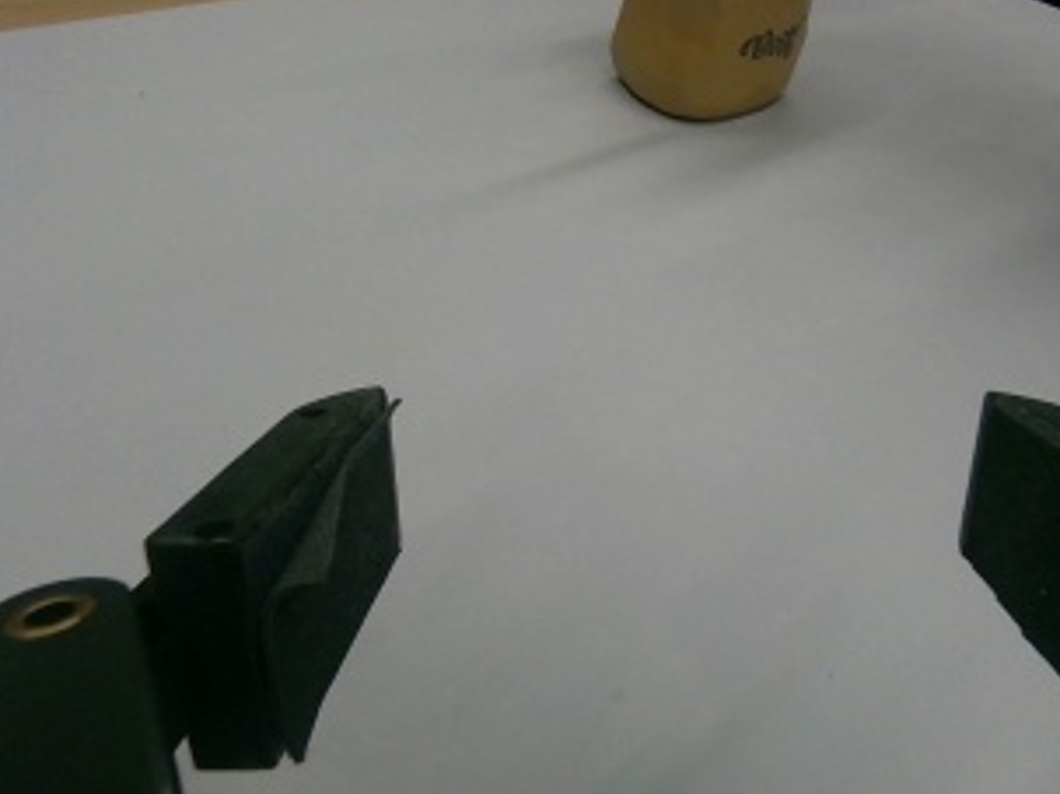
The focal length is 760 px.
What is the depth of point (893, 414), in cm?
22.2
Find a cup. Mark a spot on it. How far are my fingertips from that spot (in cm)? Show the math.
Where the fingertips would meet: at (670, 449), depth ≈ 11.4 cm
Cup: at (715, 47), depth ≈ 30.4 cm
Ahead = object depth - fingertip depth = 30.4 - 11.4 = 19.0 cm
Right of the fingertips ≈ 3.4 cm
Down from the fingertips ≈ -14.9 cm
Straight-line distance = √(ahead² + right² + down²) = √(19.0² + 3.4² + (-14.9)²) = 24.4 cm
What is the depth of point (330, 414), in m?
0.088
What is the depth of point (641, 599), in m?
0.171
